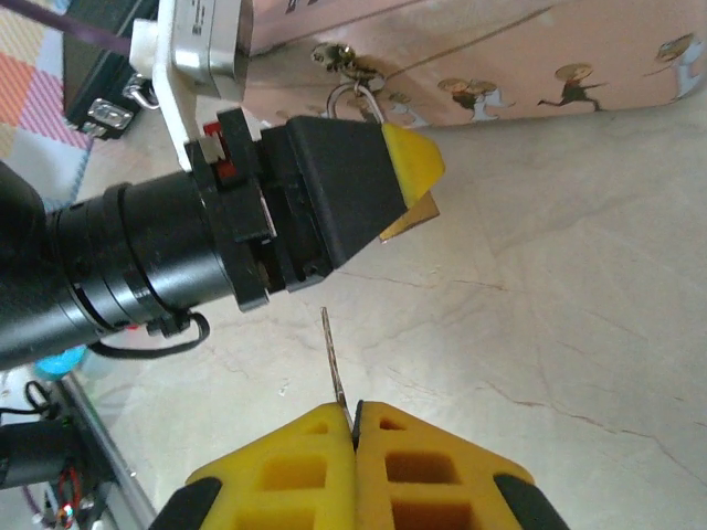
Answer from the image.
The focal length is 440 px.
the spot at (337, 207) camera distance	16.3 centimetres
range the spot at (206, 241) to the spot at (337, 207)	5.0 centimetres
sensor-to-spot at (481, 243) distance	21.9 centimetres
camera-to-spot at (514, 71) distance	16.9 centimetres
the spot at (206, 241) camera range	15.8 centimetres
